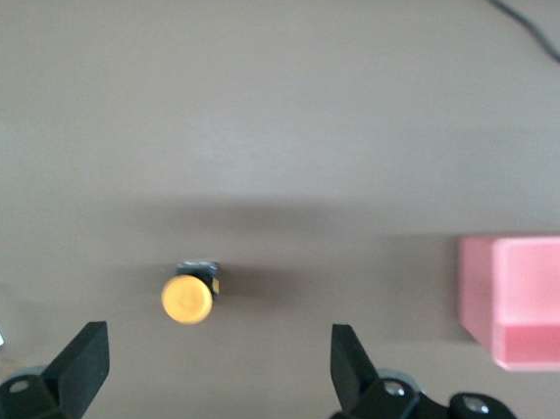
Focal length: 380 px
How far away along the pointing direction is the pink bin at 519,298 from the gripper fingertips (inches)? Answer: Estimated 8.0 in.
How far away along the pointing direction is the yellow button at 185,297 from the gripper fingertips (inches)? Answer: Estimated 5.4 in.
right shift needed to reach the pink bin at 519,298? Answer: Yes
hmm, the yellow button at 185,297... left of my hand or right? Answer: For the yellow button at 185,297, it's left.
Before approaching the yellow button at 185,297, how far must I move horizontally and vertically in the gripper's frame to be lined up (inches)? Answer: It's 1.5 in left and 1.5 in down.
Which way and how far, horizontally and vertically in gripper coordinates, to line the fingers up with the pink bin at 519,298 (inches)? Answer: It's 11.1 in right and 2.6 in down.
